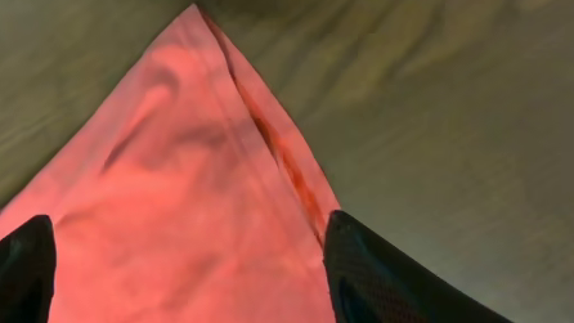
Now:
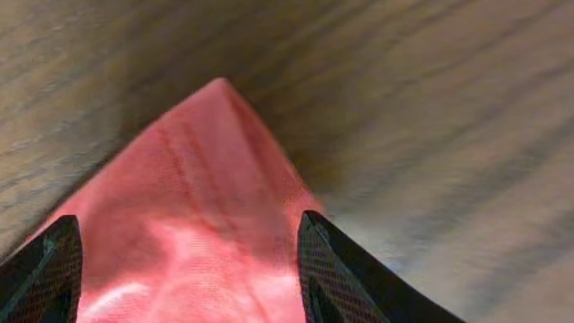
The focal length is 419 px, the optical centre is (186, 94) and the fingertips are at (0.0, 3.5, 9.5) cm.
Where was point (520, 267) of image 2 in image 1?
[335, 76]
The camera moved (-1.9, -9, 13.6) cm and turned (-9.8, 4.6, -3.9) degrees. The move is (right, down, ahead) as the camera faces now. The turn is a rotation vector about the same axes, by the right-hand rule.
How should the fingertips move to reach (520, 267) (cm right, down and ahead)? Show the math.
Match in image 1: (335, 76)
Lens distortion: small
With the camera's turn undone = (335, 76) rotated by (9.8, -4.6, 3.9) degrees = (304, 13)
Shift in y = 13 − 267 = -254 px
Pixels from centre = 13 − 94 = -81 px
Depth = (focal length × move down − pixels from centre × move ahead) / shift = (419 × (-9) − (-81) × 13.6) / (-254) = (-3771 − (-1101.6)) / (-254) = -2669.4 / (-254) = 10.5 cm
Right of the camera = (x − centre x) × depth / focal length = (520 − 186) × 10.5 / 419 = 8.4 cm
Down from the camera = (y − centre y) × depth / focal length = (267 − 94) × 10.5 / 419 = 4.3 cm
From the fingertips = (right, down, depth) − fingertips = (8.4, 4.3, 10.5) − (0.0, 3.5, 9.5) = (8.4, 0.8, 1.0) cm
Between the fingers? no
